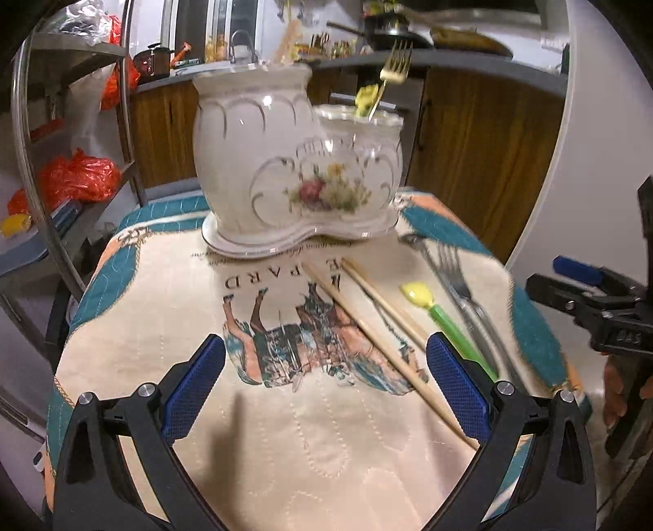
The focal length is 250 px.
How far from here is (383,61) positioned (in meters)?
0.563

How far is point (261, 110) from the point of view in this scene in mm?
124

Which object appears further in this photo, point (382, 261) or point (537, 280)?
point (382, 261)

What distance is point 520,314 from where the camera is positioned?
0.573 ft

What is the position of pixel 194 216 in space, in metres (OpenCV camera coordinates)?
(-0.139, -0.055, 0.243)

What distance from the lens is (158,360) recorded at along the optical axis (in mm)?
127

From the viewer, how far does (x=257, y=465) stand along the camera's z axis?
9.2 cm

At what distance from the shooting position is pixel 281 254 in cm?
21.6

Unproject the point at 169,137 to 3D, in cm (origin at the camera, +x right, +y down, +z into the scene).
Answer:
(-92.7, -78.7, 115.9)

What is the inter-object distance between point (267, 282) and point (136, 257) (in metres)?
0.139

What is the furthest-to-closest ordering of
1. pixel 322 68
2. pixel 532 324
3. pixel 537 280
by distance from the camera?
pixel 322 68 > pixel 532 324 > pixel 537 280

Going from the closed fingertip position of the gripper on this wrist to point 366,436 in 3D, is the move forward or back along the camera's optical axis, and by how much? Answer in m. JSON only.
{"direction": "back", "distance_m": 0.023}

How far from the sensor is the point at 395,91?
0.604m

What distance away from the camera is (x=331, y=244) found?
0.764ft

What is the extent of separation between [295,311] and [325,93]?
1271 millimetres

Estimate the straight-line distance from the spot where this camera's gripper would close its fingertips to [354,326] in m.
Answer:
0.041

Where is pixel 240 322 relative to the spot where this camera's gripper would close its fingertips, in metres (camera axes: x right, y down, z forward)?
(-0.055, 0.002, 0.029)

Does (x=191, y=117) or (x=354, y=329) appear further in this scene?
(x=191, y=117)

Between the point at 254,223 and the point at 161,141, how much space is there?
60.47 inches

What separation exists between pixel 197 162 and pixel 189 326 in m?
0.114

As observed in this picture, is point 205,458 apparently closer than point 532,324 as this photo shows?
Yes

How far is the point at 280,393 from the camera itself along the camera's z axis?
0.410 ft

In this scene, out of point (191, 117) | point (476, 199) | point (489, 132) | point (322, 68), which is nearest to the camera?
point (489, 132)

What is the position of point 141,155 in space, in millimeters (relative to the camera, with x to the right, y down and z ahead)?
(-1133, -699, 1143)

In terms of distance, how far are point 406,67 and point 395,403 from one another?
0.975 ft

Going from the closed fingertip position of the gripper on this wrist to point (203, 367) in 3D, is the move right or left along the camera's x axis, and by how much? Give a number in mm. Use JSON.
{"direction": "left", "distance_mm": 49}
